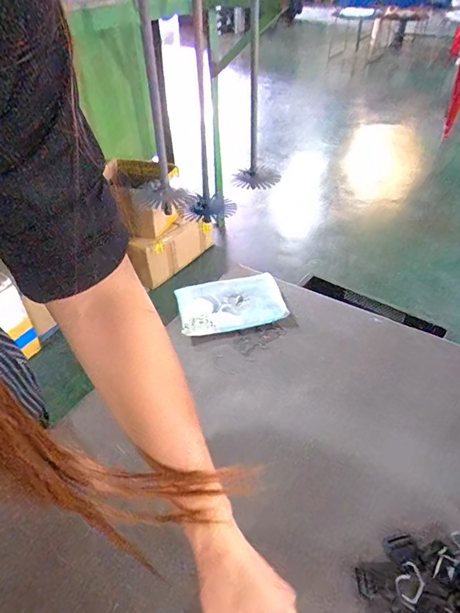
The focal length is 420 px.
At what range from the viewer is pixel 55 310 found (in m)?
0.343

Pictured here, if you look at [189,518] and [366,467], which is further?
[366,467]

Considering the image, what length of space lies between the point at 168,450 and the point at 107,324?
0.353 ft

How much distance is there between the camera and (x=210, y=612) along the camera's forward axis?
293 millimetres

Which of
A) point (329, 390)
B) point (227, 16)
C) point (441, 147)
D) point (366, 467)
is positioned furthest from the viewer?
point (441, 147)

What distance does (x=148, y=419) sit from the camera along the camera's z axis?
32.7cm

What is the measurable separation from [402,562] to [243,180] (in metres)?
1.470

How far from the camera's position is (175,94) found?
1522mm

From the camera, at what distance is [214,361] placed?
1.956ft

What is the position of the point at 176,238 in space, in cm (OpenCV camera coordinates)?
(-21.3, -27.2, 169.3)

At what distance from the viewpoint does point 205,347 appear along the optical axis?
609 millimetres

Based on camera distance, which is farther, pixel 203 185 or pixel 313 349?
pixel 203 185

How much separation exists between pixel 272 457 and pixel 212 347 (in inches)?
7.14

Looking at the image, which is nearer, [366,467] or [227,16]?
[366,467]

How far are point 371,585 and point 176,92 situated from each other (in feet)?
5.102

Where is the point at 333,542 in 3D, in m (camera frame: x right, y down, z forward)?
(0.102, 0.233, 0.416)

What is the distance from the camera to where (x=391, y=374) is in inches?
22.64

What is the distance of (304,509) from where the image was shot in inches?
17.55

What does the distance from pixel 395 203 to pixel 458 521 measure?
196.9 cm

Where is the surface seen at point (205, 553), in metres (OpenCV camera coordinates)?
(-0.017, 0.178, 0.304)

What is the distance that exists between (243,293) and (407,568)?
1.348 ft

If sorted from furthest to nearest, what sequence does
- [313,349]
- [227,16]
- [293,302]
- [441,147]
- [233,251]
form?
1. [441,147]
2. [233,251]
3. [227,16]
4. [293,302]
5. [313,349]

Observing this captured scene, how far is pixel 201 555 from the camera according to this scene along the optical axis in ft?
1.002
